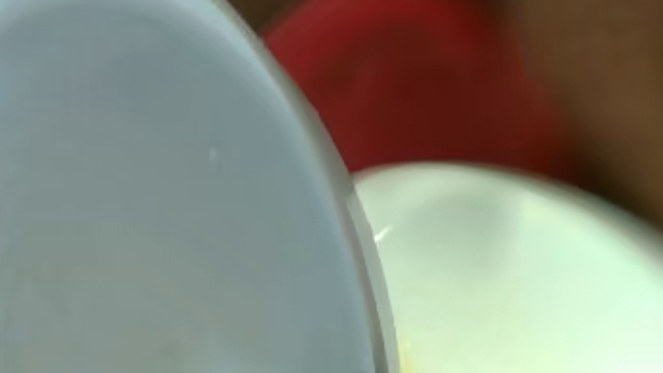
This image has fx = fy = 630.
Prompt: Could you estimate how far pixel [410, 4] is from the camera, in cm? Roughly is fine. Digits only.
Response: 19

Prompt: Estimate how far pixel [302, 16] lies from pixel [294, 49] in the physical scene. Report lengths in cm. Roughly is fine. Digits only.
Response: 1

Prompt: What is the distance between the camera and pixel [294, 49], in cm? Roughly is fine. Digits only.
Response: 22

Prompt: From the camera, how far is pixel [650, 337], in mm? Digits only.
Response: 164

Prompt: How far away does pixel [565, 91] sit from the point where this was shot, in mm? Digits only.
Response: 172

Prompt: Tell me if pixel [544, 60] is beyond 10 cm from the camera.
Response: yes

